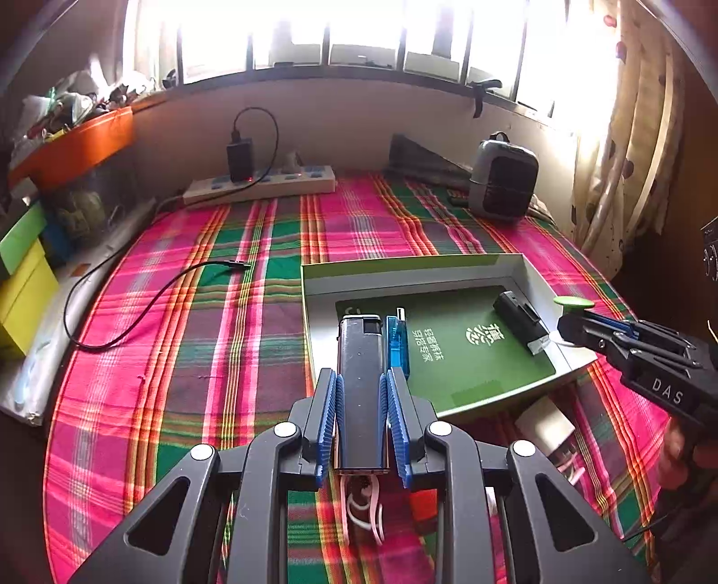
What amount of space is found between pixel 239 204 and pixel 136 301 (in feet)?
0.754

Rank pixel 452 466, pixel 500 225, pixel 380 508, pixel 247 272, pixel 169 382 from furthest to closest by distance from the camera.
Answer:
pixel 500 225 > pixel 247 272 > pixel 169 382 > pixel 380 508 > pixel 452 466

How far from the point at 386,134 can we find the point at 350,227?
27.3cm

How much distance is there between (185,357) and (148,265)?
0.566 feet

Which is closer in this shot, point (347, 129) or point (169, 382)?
point (169, 382)

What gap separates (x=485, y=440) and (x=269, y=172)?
0.479m

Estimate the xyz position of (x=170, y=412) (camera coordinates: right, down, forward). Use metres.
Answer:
(-0.141, 0.080, 0.161)

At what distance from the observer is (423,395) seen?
190 mm

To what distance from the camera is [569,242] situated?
0.412 metres

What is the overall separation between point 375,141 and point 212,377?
1.620ft

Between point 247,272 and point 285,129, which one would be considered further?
point 285,129

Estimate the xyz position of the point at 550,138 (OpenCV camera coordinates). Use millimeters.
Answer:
(492, -427, 483)

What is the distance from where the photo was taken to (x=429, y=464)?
0.067m

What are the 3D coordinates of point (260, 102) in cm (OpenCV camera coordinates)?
(-17.9, -36.8, 37.8)

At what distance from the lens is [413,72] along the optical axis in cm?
38.9

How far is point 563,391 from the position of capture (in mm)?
194

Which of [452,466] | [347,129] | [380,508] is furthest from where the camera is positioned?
[347,129]

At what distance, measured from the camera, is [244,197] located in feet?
1.296

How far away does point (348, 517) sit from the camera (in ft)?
0.419

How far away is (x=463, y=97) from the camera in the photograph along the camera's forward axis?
1.376ft

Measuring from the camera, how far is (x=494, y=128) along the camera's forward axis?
18.45 inches

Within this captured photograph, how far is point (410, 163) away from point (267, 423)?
20.28 inches

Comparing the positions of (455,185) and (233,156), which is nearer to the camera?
(233,156)
